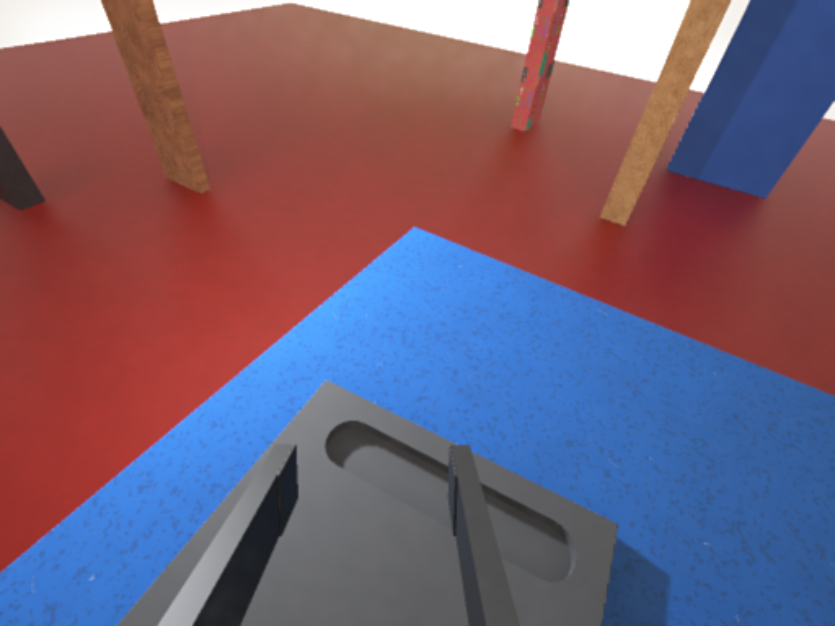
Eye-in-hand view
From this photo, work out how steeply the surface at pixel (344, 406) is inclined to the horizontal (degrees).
0
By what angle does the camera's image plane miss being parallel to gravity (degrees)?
44
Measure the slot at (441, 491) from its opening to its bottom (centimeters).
0.9
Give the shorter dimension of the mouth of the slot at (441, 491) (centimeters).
3.1
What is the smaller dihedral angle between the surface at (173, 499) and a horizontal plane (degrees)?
0
